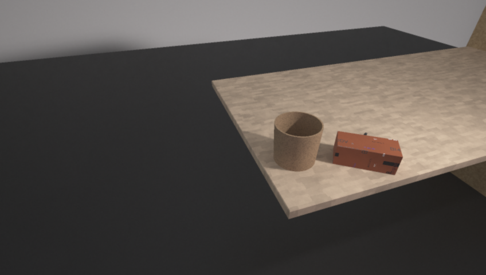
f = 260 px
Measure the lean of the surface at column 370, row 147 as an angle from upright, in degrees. about 90°
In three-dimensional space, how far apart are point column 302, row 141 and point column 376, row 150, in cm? about 21 cm
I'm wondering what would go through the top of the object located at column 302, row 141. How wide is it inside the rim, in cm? about 13 cm
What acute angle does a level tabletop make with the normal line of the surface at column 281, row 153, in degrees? about 3°
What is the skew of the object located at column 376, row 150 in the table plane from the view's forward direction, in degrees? about 73°
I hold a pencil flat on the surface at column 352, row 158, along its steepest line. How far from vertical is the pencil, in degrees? about 0°
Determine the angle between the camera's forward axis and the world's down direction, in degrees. about 55°
